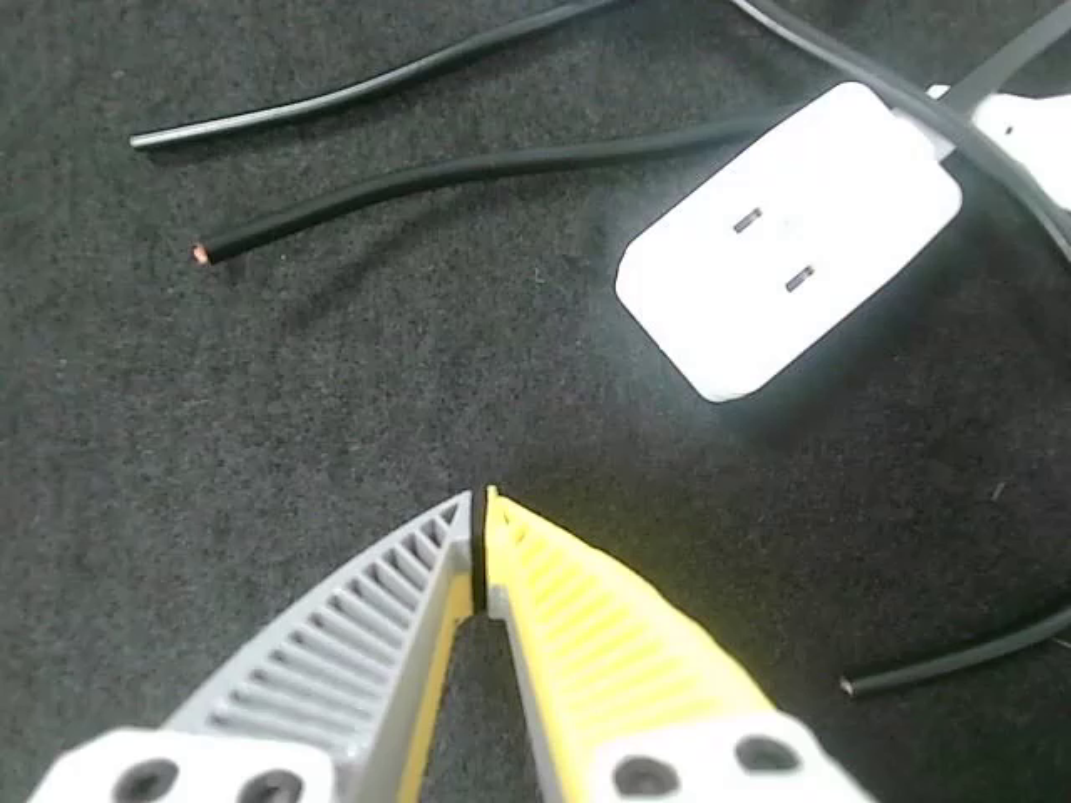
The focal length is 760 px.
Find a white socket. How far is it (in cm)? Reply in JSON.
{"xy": [787, 245], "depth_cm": 11.6}
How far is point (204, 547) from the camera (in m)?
0.136
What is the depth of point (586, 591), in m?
0.101
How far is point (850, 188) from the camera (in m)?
0.117
